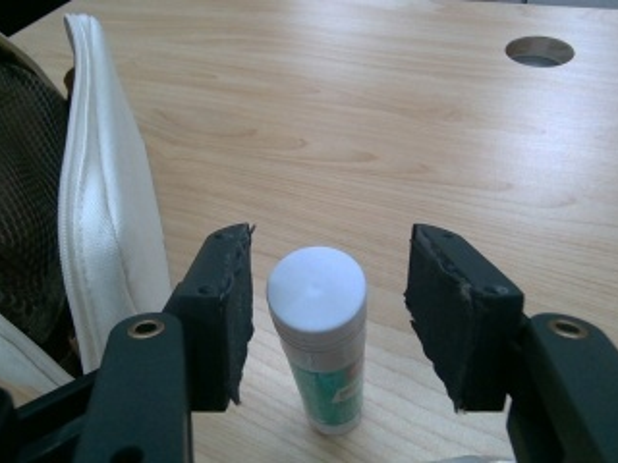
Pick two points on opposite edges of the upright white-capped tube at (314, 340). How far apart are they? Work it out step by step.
Physical size ~ 2.3 cm
Edges: (280, 340), (364, 340)
Size in pixels = 364 - 280 = 84 px
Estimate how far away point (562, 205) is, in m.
0.232
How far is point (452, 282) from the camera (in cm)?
7.8
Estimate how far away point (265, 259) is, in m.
0.233
